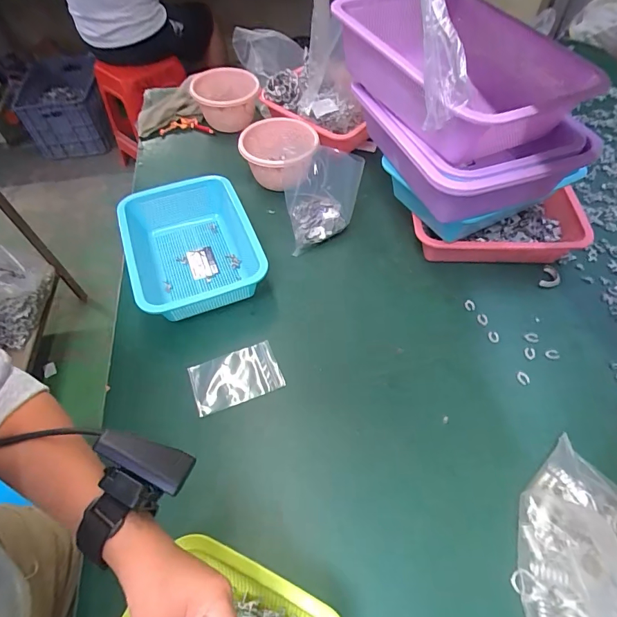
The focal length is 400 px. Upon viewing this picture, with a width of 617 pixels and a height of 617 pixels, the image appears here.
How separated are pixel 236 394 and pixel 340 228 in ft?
1.113

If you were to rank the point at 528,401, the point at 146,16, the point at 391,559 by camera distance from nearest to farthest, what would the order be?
1. the point at 391,559
2. the point at 528,401
3. the point at 146,16

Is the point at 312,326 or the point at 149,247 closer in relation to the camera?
the point at 312,326

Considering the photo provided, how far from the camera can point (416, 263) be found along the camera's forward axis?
2.163 ft

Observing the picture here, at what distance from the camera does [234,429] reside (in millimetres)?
522

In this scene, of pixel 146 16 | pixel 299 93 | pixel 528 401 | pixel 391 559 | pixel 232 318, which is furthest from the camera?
pixel 146 16

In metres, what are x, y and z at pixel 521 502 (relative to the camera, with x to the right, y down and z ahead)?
(0.240, 0.218, 0.446)

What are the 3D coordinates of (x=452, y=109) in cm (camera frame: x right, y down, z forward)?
(14.5, -20.0, 39.9)

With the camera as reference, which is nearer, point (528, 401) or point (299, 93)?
point (528, 401)

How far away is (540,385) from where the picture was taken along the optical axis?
0.542 m

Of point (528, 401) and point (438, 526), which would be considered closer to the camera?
point (438, 526)

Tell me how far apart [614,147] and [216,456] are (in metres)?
0.963

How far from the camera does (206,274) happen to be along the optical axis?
2.163ft

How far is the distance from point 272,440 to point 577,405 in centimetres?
40.5

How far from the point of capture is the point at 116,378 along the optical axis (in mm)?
573

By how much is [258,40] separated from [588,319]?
0.837 metres

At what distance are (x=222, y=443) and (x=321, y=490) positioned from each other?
0.140 m

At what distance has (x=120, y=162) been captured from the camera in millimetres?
1779

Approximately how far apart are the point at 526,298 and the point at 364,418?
1.073ft

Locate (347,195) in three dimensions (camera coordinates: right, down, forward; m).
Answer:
(0.067, -0.193, 0.675)

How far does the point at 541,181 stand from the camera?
0.461m

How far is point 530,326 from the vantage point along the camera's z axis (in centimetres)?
59.7

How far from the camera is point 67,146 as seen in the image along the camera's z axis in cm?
181.0
